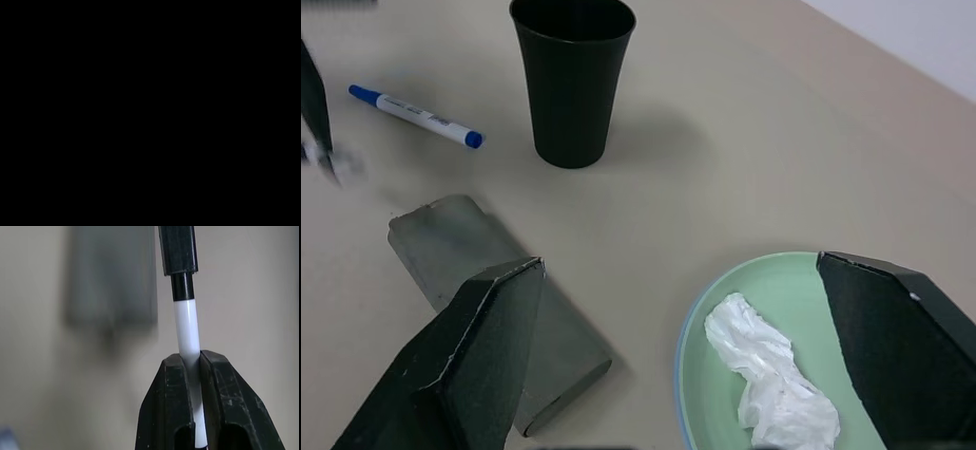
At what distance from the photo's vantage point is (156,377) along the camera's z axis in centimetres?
8.0

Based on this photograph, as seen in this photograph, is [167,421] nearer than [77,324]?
Yes

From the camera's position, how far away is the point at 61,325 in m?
0.165

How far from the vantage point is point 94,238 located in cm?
17.2

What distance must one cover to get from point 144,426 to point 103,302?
116mm

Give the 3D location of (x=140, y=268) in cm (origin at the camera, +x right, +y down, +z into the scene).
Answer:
(-0.6, -4.9, 17.0)

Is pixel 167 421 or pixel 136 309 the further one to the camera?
pixel 136 309

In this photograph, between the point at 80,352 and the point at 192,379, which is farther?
the point at 80,352

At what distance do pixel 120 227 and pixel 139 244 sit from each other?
2.0cm

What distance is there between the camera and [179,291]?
91mm

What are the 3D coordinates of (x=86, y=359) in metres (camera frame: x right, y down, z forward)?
(-0.042, 0.014, 0.163)

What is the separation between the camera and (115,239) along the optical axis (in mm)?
173

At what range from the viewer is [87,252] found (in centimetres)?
17.0

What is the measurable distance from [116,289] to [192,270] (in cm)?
8.7

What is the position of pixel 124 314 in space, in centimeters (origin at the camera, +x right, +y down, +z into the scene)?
(-1.7, -1.6, 16.6)

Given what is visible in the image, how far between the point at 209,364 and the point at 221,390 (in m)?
0.014

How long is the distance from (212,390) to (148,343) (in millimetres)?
98

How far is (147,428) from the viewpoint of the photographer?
64 millimetres

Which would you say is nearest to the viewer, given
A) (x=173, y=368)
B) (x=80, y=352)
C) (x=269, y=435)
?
(x=269, y=435)

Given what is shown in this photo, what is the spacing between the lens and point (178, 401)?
0.067 m

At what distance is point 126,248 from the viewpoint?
0.566ft

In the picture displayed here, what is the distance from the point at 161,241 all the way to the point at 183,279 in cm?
1.8

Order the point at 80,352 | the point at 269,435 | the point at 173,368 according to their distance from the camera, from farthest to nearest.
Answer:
the point at 80,352, the point at 173,368, the point at 269,435
